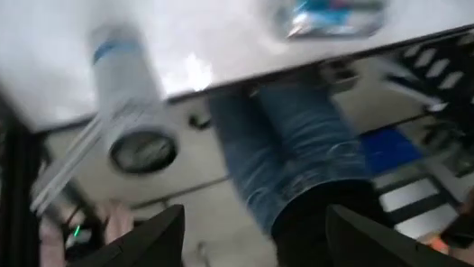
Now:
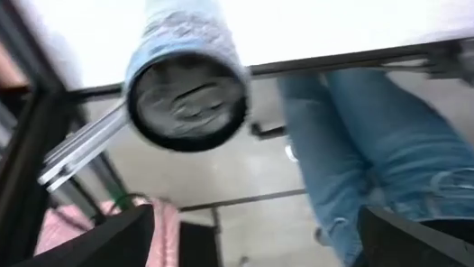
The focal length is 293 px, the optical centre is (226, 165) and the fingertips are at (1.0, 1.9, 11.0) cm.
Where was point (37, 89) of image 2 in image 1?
[8, 136]
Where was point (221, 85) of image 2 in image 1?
[160, 139]
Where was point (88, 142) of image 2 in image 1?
[62, 172]
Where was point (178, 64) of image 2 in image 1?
[136, 134]
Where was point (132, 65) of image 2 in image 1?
[111, 139]
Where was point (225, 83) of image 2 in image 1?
[163, 137]
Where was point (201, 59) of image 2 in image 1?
[147, 132]
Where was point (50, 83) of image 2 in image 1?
[18, 129]
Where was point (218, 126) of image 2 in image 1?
[164, 156]
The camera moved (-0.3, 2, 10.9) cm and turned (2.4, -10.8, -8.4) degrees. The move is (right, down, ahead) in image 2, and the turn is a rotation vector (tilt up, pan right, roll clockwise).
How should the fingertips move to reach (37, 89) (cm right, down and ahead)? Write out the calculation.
Match in image 1: (8, 136)
Lens distortion: small
With the camera's turn undone = (8, 136) rotated by (-2.4, 10.8, 8.4) degrees = (89, 127)
Parallax in x = 89 - 37 = 52 px
Pixels from centre = 89 - 226 = -137 px
Depth = (focal length * move right - pixels from centre * move ahead) / parallax = (293 * (-0.3) - (-137) * 10.9) / 52 = (-87.9 - (-1493.3)) / 52 = 1405.4 / 52 = 27.0 cm
Right of the camera: about -17.7 cm
Down from the camera: about -7.0 cm
Offset = (right, down, depth) - fingertips = (-17.7, -7.0, 27.0) - (1.0, 1.9, 11.0) = (-18.7, -8.9, 16.0) cm
Between the fingers? no
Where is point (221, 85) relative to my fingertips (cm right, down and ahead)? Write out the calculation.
Match in image 1: (160, 139)
Lens distortion: small
With the camera's turn undone = (160, 139) rotated by (-2.4, 10.8, 8.4) degrees = (220, 147)
Parallax in y = 147 - 85 = 62 px
Pixels from centre = 147 - 165 = -18 px
Depth = (focal length * move down - pixels from centre * move ahead) / parallax = (293 * 2 - (-18) * 10.9) / 62 = (586 - (-196.2)) / 62 = 782.2 / 62 = 12.6 cm
Right of the camera = (x - centre x) * depth / focal length = (221 - 226) * 12.6 / 293 = -0.2 cm
Down from the camera = (y - centre y) * depth / focal length = (85 - 165) * 12.6 / 293 = -3.4 cm
Offset = (right, down, depth) - fingertips = (-0.2, -3.4, 12.6) - (1.0, 1.9, 11.0) = (-1.2, -5.3, 1.6) cm
Between the fingers? no
